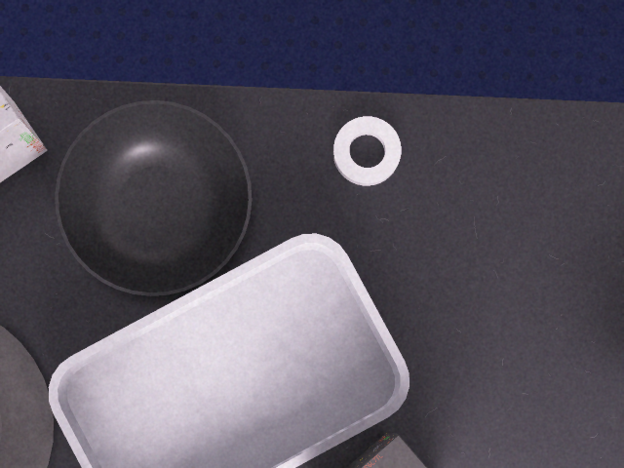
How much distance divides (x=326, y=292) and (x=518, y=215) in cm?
18.4

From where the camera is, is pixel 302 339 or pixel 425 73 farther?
pixel 425 73

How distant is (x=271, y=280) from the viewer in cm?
183.7

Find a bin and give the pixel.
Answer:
[238,370]

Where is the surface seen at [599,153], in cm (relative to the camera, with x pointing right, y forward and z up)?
(25.6, 185.5, 7.2)

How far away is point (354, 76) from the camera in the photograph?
8.865 ft

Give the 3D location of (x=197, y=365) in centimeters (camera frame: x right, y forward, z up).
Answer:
(-10.1, 183.0, -11.6)

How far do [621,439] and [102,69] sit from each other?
43.10 inches

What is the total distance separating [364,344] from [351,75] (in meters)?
0.920

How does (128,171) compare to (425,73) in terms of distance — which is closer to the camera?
(128,171)

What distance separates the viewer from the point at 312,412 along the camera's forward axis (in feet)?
5.998

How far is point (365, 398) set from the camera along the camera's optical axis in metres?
1.830

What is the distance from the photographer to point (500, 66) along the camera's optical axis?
2.706 meters

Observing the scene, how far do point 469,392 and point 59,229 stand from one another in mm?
387

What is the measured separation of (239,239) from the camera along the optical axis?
1.784 metres

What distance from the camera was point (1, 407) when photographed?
182.2cm

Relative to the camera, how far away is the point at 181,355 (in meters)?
1.831
